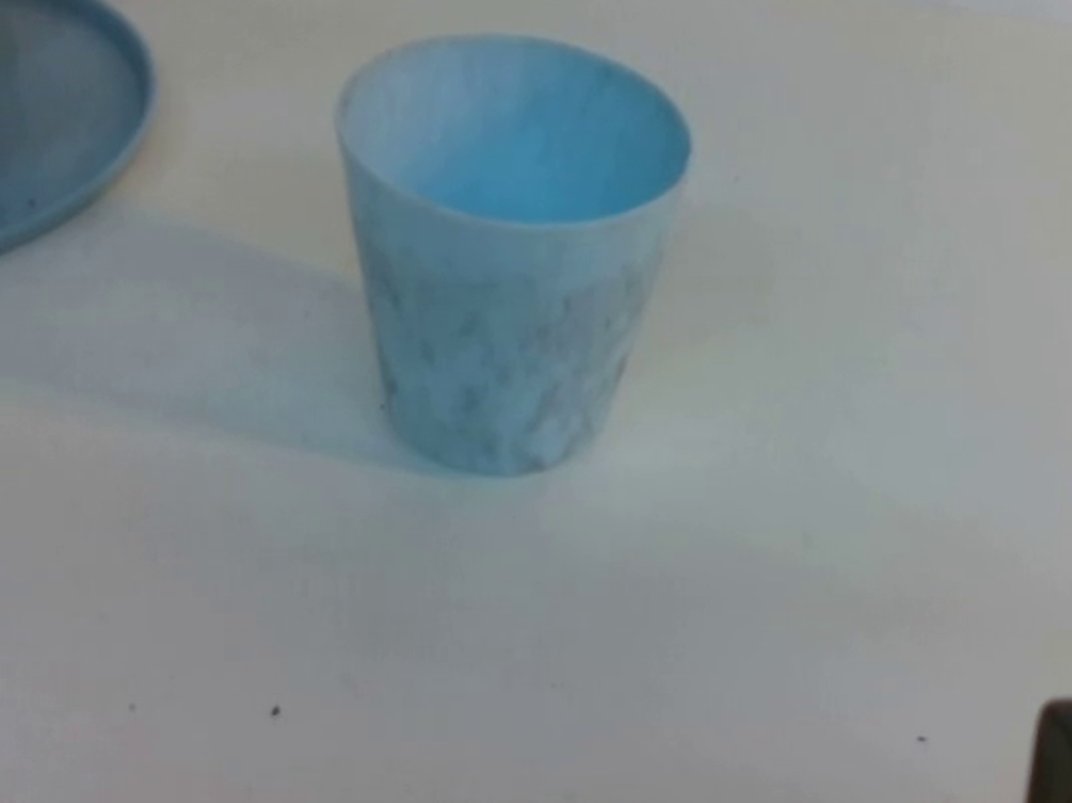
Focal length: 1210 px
> need width of the light blue cup
approximately 6.6 cm
> How far away from the viewer does the light blue cup sit?
approximately 23.5 cm
> Next: overall length of the light blue cup.
approximately 9.9 cm
